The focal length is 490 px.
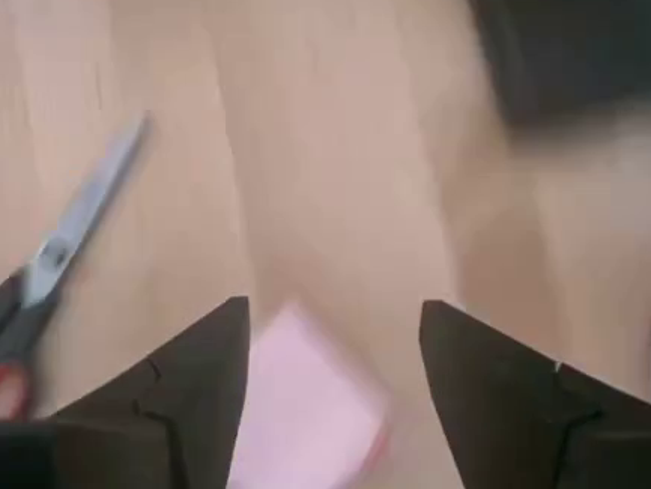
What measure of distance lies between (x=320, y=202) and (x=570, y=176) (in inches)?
4.78

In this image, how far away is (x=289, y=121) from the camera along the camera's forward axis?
0.772 feet

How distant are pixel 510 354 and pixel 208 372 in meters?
0.046

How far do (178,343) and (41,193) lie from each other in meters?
0.195

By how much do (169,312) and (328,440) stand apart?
3.64 inches

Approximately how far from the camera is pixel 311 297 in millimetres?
231

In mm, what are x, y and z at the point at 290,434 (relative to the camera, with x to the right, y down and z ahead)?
(-15, 82, 212)

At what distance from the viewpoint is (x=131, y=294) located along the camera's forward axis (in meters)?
0.226

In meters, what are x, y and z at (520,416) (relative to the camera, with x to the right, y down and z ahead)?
(0.029, 0.025, 0.074)

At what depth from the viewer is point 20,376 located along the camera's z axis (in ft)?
0.705

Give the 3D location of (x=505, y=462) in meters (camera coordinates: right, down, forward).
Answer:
(0.028, 0.034, 0.078)

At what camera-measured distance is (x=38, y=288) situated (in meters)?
0.222

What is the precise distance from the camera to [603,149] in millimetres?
243

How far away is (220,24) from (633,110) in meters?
0.207

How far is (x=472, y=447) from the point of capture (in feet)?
0.296

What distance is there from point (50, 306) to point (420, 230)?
0.586 ft

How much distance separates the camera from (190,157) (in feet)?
0.759

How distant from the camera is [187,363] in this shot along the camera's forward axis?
0.220ft
